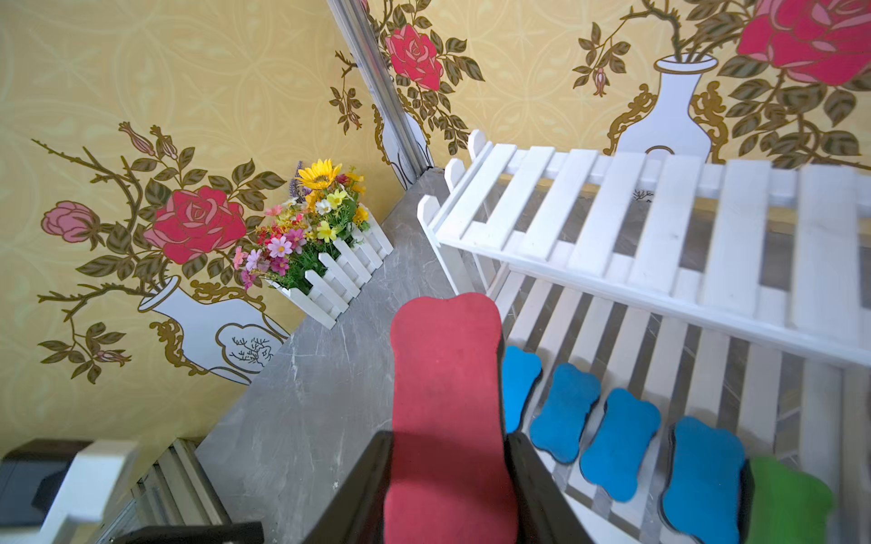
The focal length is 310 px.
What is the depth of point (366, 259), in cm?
60.7
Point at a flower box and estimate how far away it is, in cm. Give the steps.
Pixel: (337, 286)
Edges: (297, 305), (390, 243)
Apparent span = √((390 − 297)² + (305 − 243)²) = 112 px
Real span ≈ 20.9 cm
Distance = focal length × real span / apparent span = 310 × 20.9 / 112 = 57.8 cm
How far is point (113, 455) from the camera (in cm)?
17.1
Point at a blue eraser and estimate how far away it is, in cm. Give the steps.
Pixel: (612, 459)
Edges: (602, 487), (640, 401)
Apparent span = √((640 − 602)² + (487 − 401)²) = 94 px
Real span ≈ 6.6 cm
Distance = focal length × real span / apparent span = 310 × 6.6 / 94 = 21.8 cm
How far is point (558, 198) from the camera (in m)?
0.202
